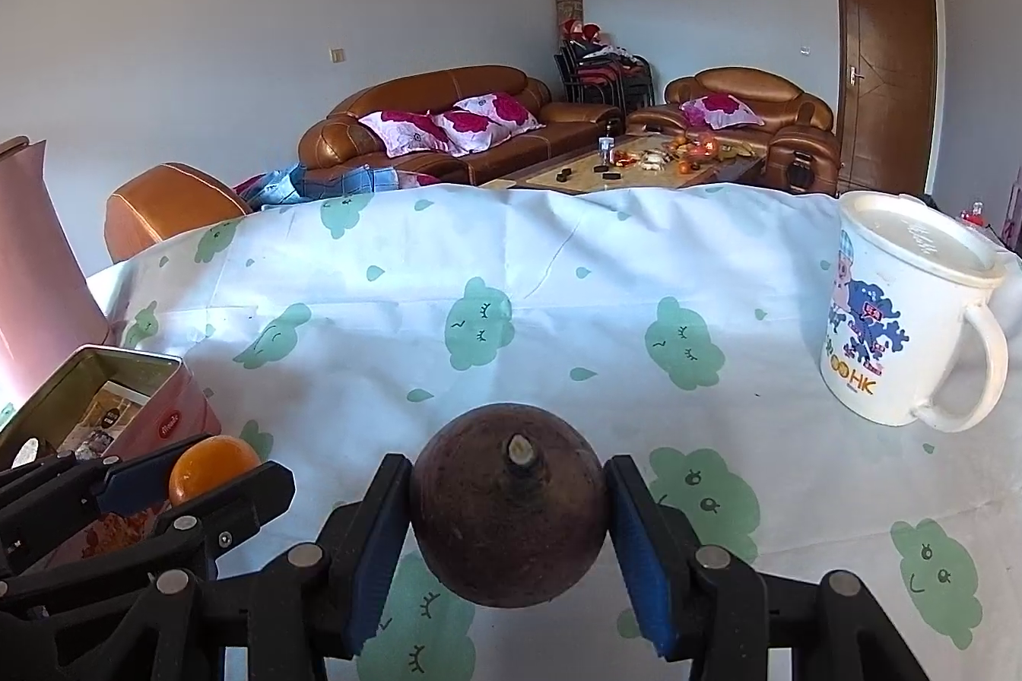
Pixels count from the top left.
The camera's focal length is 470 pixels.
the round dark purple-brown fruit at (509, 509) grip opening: 45 mm
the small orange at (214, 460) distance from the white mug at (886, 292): 273 mm
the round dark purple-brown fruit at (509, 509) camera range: 92 mm
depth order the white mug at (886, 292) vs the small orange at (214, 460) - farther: The white mug
